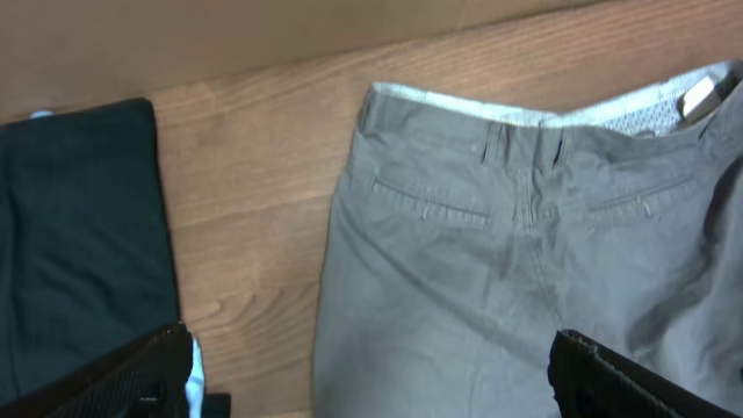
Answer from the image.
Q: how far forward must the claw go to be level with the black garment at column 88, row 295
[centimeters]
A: 22.6
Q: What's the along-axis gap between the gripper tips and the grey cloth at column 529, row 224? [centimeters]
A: 29.0
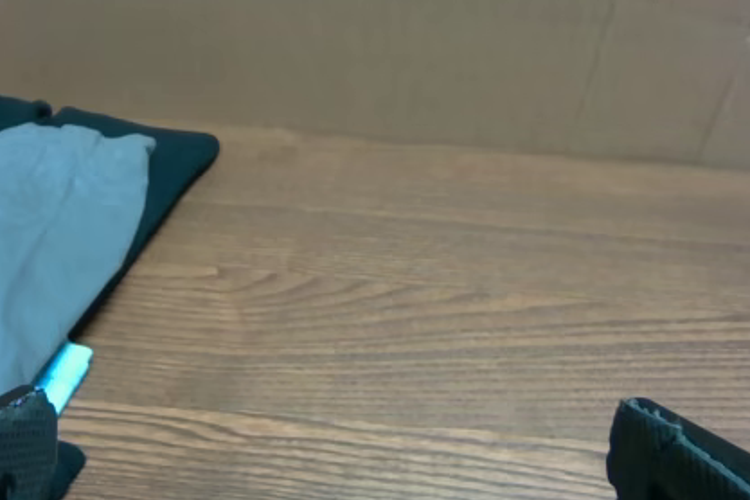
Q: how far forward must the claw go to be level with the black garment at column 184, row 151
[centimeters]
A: 40.7
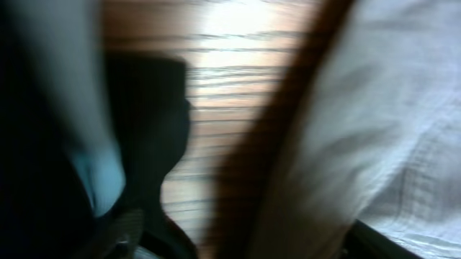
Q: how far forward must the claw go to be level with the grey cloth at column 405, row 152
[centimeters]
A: 3.3
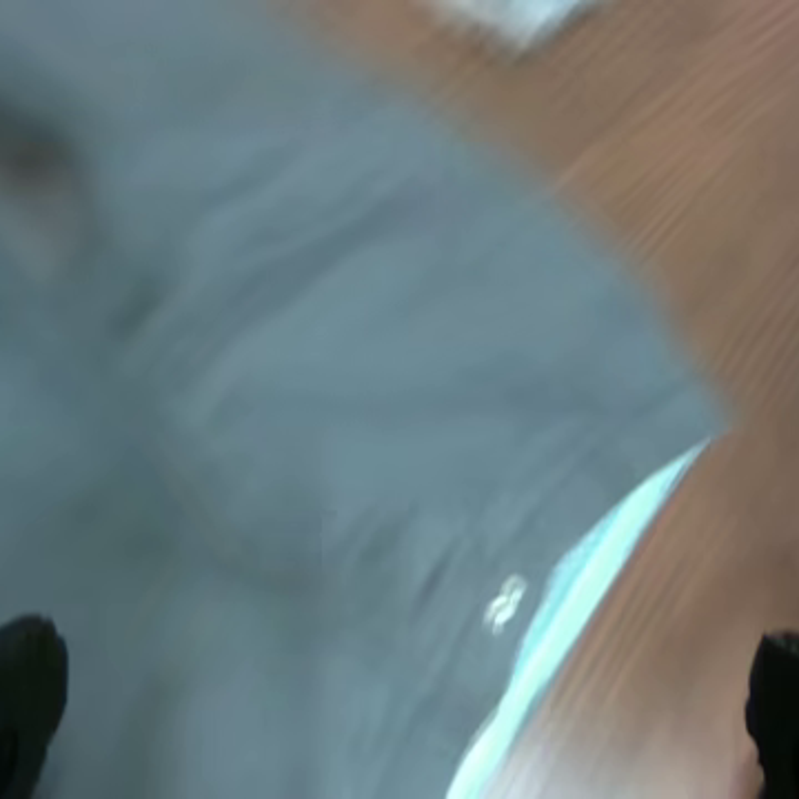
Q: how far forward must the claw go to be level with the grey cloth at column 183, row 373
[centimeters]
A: 25.5
